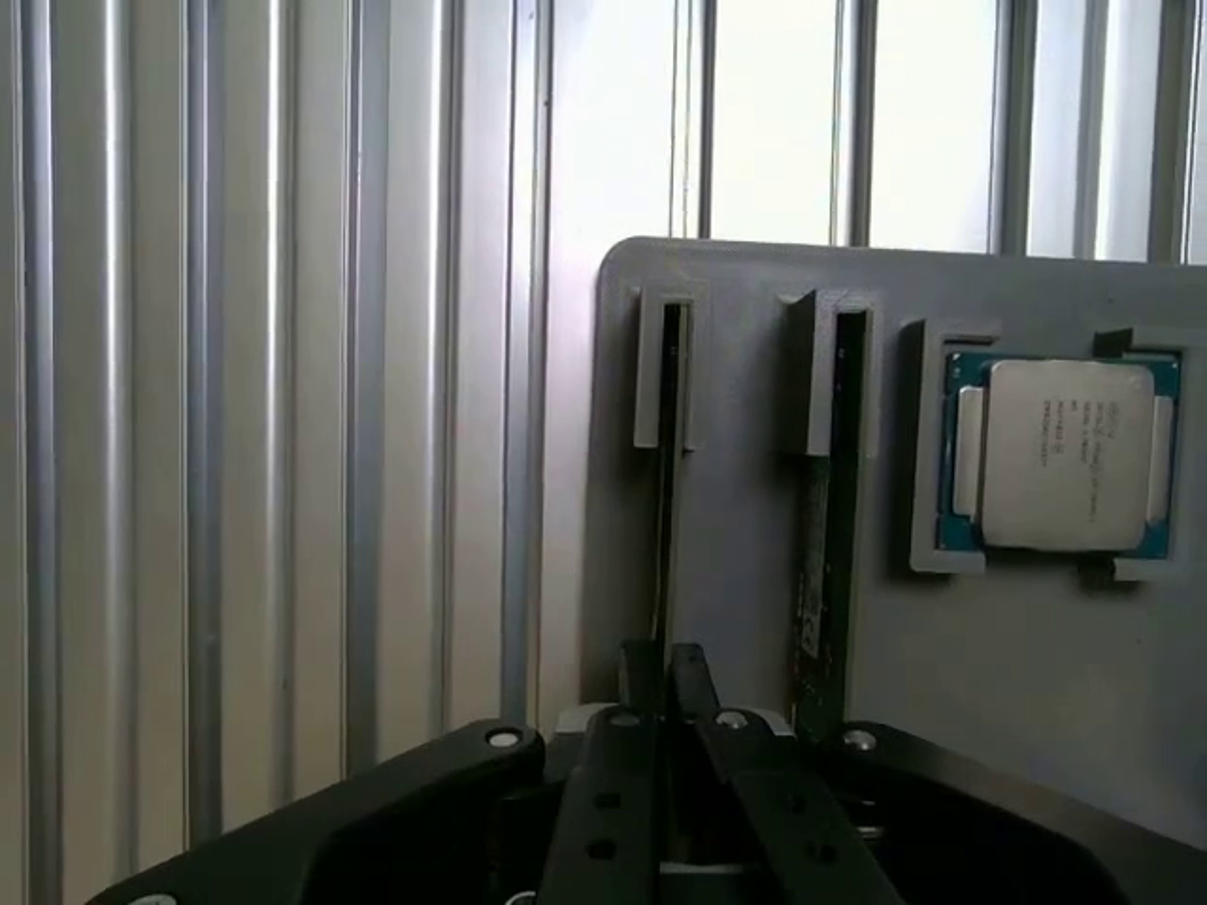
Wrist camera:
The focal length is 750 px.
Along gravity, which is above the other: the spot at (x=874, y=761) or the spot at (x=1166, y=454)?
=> The spot at (x=874, y=761).
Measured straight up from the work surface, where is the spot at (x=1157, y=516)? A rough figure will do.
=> 19 millimeters.
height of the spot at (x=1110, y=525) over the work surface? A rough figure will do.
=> 21 millimeters.
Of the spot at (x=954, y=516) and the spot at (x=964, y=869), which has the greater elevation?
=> The spot at (x=964, y=869).
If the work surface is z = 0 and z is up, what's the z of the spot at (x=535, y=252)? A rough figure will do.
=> 0 millimeters.
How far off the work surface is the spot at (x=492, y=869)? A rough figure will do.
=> 86 millimeters.
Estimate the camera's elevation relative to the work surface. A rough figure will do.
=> 185 millimeters.
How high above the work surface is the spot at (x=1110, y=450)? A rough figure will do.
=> 22 millimeters.
